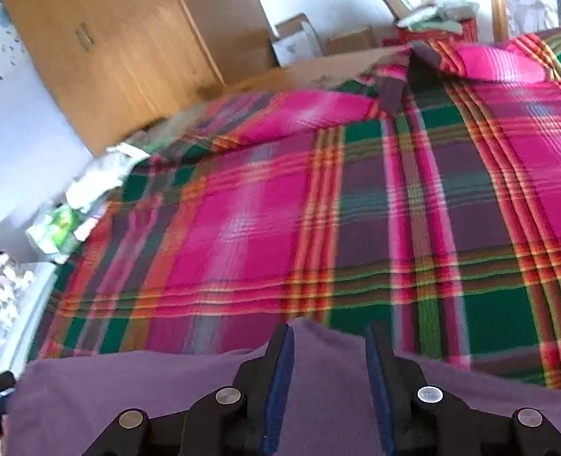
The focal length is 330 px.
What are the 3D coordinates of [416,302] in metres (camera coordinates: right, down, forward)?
(0.072, 0.040, 0.161)

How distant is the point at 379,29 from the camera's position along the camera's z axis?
116.4cm

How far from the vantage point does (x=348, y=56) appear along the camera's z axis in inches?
19.15

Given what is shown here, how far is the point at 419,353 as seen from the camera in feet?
0.47

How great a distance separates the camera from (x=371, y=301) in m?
0.17

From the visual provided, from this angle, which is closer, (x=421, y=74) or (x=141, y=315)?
(x=141, y=315)

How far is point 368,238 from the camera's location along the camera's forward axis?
206mm

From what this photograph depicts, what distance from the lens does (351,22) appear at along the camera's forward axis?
118.9cm

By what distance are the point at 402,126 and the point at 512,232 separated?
6.02 inches

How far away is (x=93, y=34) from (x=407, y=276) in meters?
1.25

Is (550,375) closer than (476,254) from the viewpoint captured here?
Yes

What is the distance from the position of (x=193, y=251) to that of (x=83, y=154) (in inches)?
55.26

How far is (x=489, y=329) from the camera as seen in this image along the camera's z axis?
0.434 feet

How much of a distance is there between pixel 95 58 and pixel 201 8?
0.44 meters

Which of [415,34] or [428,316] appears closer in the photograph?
[428,316]

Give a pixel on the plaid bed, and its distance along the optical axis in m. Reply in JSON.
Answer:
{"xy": [441, 228], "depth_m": 0.186}

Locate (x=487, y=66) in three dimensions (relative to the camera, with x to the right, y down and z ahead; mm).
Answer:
(205, -173, 260)

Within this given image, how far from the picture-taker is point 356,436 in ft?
0.37
